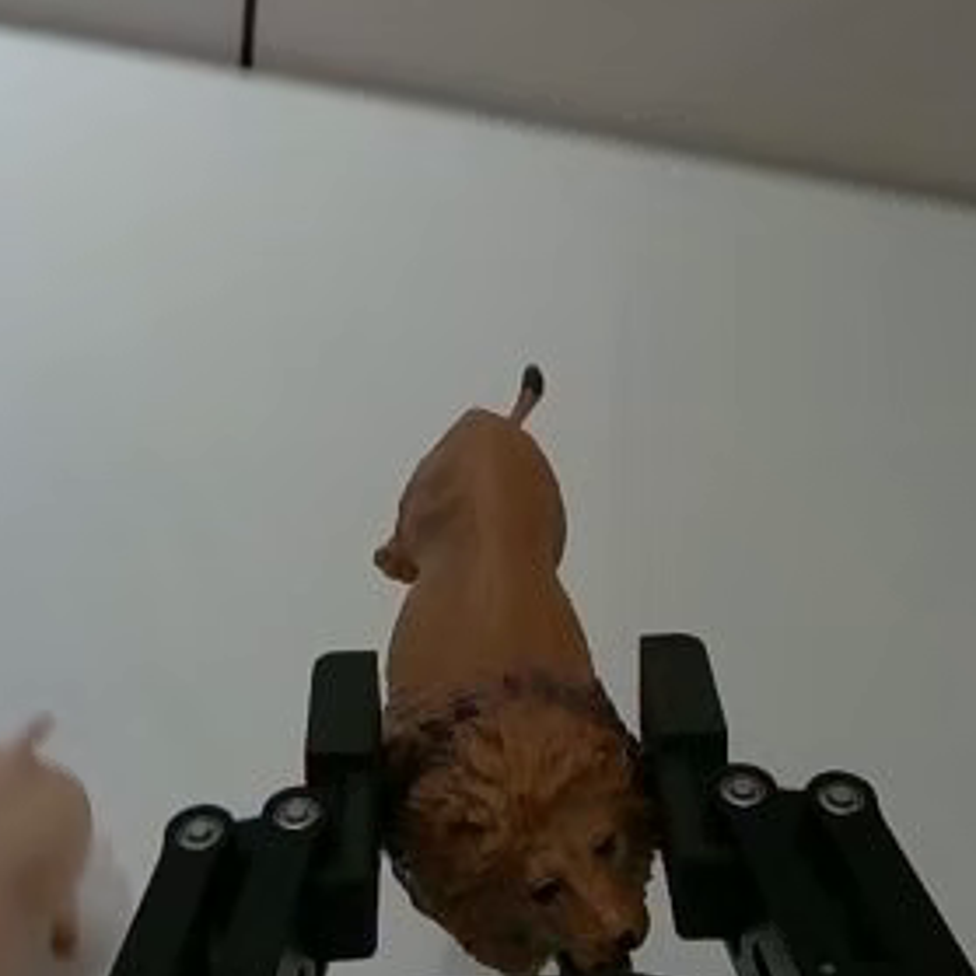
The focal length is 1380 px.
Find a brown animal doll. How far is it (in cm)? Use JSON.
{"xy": [519, 802], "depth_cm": 15.1}
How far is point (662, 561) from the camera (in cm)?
35.6
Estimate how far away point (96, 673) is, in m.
0.302
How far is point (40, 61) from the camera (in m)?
0.471
